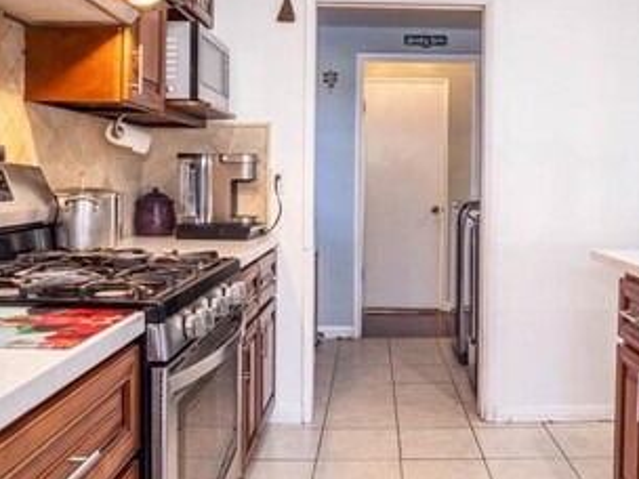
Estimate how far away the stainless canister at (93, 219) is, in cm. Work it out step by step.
Endpoints: (55, 219), (121, 219)
Physical size ≈ 21.4 cm
Size in the image = 121 - 55 = 66 px
Focal length ≈ 670 px
Depth = focal length · physical size / size in the image = 670 · 21.4 / 66 = 217.2 cm
